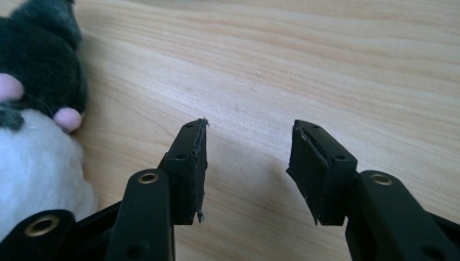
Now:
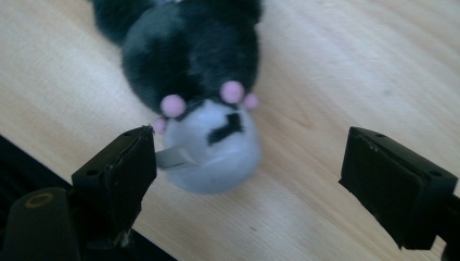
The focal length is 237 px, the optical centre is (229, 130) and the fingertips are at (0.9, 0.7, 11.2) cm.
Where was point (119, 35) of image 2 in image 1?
out of view
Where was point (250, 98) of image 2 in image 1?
[63, 111]
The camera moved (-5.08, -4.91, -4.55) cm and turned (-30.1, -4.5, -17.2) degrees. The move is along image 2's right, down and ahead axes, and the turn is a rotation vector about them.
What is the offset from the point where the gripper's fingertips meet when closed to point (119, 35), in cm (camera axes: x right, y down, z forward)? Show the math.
In image 1: out of view, so can't triangulate
Depth by eye ≈ 11.8 cm
Right of the camera = (x - centre x) * depth / focal length = (119 - 229) * 11.8 / 237 = -5.5 cm
Down from the camera = (y - centre y) * depth / focal length = (35 - 130) * 11.8 / 237 = -4.7 cm
Offset = (right, down, depth) - fingertips = (-5.5, -4.7, 11.8) - (0.9, 0.7, 11.2) = (-6.4, -5.4, 0.6) cm
Between the fingers? no
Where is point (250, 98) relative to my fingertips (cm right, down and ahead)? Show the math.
In image 1: (63, 111)
Lens distortion: small
Without the rotation = (63, 111) rotated by (30.1, 4.5, 17.2) degrees = (86, -89)
Disparity in y = -89 - 98 = -187 px
Pixels from centre = -89 - 130 = -219 px
Depth = (focal length * move down - pixels from centre * move ahead) / disparity = (237 * (-4.91) - (-219) * (-4.55)) / (-187) = (-1163.67 - 996.45) / (-187) = -2160.12 / (-187) = 11.6 cm
Right of the camera = (x - centre x) * depth / focal length = (250 - 229) * 11.6 / 237 = 1.0 cm
Down from the camera = (y - centre y) * depth / focal length = (98 - 130) * 11.6 / 237 = -1.6 cm
Offset = (right, down, depth) - fingertips = (1.0, -1.6, 11.6) - (0.9, 0.7, 11.2) = (0.1, -2.3, 0.4) cm
Between the fingers? no
